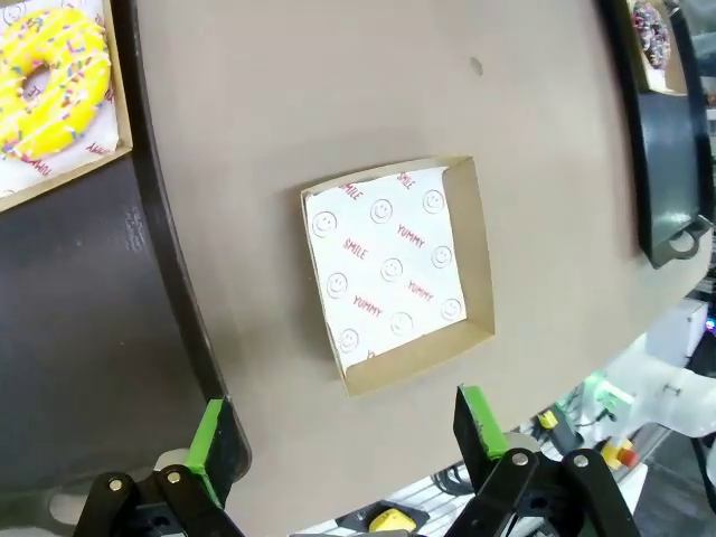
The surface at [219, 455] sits 11cm from the camera.
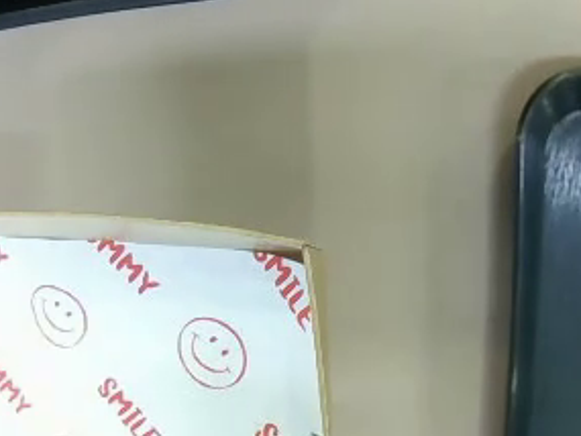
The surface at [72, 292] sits 15cm from the camera.
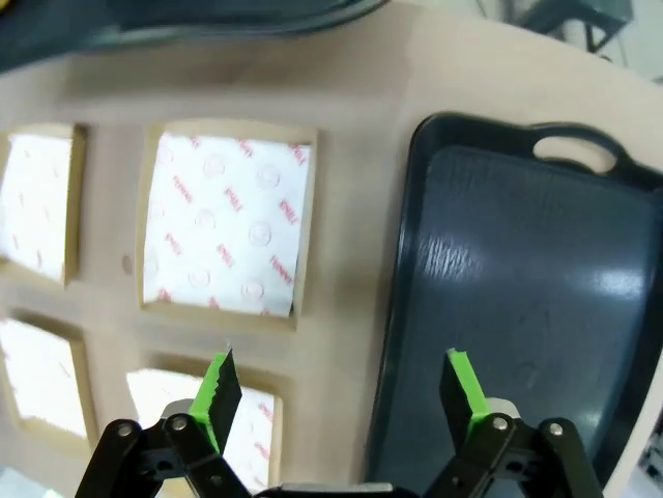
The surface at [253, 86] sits 27cm from the camera.
